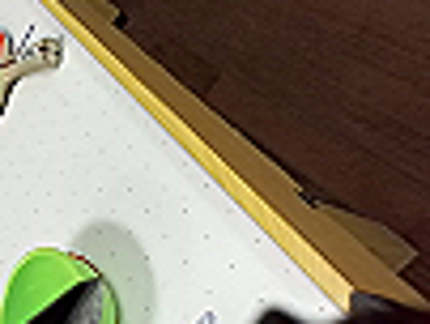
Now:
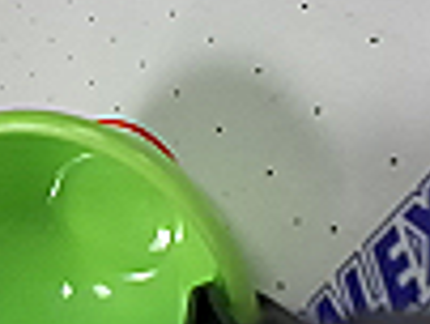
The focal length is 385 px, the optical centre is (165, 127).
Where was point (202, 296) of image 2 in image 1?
out of view
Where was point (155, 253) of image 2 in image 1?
out of view
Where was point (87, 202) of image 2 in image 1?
hidden
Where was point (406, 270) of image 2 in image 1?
out of view
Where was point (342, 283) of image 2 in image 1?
out of view
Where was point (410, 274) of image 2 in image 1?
out of view
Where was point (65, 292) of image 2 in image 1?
out of view
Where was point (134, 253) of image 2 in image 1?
out of view
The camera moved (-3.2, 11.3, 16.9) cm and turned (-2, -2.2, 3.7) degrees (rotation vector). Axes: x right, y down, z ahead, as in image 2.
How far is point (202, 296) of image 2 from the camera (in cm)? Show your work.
Same point in image 1: out of view, so can't triangulate
Depth ~ 10.5 cm
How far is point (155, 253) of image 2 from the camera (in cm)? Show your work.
Same point in image 1: out of view, so can't triangulate
Depth ~ 14.7 cm
